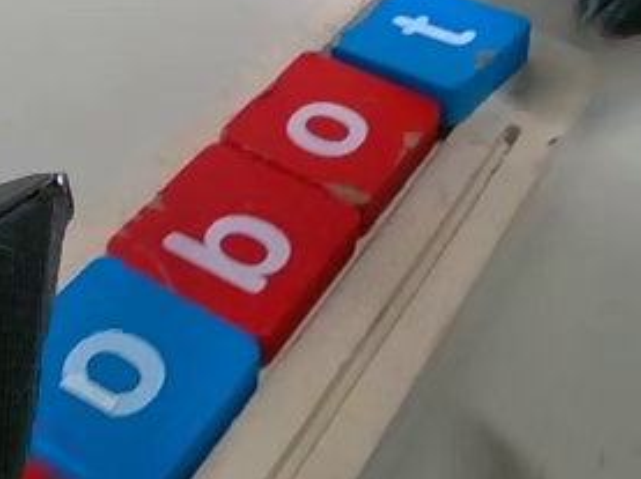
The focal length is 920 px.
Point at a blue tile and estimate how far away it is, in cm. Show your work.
Location: (146, 373)
Endpoints: (59, 473), (188, 301)
Span in the image = √((188 − 59)² + (473 − 301)²) = 215 px
Real span ≈ 3.0 cm
Distance from the camera = focal length × real span ÷ span in the image = 920 × 3.0 ÷ 215 = 12.8 cm
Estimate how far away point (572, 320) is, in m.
0.149
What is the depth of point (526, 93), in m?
0.187
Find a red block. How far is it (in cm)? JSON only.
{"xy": [244, 239], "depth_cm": 14.4}
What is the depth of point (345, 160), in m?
0.159
